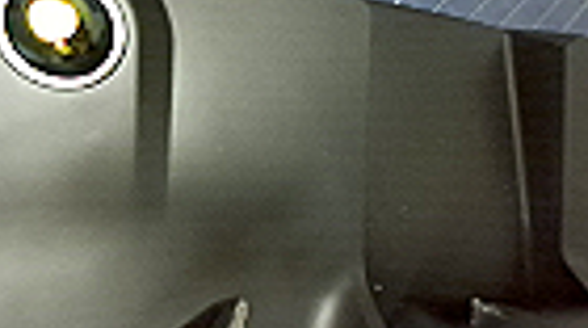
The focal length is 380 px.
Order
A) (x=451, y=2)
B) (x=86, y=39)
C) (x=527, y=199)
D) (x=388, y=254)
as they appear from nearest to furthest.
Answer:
(x=86, y=39)
(x=388, y=254)
(x=527, y=199)
(x=451, y=2)

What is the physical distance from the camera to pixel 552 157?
0.328 meters

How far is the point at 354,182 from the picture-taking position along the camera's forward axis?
0.776ft

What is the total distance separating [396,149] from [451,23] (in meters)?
0.131

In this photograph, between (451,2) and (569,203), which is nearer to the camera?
(569,203)

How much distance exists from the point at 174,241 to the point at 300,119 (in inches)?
3.88

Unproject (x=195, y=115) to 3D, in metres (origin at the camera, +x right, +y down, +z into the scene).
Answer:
(-0.053, -0.026, 0.200)

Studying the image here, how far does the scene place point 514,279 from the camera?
332 mm

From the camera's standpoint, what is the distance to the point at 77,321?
0.577 feet

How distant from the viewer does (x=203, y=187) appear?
0.660ft

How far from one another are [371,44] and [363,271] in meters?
0.170

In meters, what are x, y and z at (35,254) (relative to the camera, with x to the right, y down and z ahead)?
(-0.121, 0.042, 0.171)

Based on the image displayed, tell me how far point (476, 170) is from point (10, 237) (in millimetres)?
326

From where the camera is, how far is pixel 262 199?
0.213 m

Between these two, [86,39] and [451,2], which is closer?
[86,39]

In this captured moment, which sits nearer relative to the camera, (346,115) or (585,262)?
(346,115)

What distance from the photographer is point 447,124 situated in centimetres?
31.5

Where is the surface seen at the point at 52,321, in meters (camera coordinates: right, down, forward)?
(-0.114, 0.074, 0.172)

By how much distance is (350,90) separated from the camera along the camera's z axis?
237 mm

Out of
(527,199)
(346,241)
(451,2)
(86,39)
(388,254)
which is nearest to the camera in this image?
(86,39)

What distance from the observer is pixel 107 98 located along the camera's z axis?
181 millimetres

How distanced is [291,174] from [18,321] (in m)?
0.151

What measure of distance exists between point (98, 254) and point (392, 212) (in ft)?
0.655
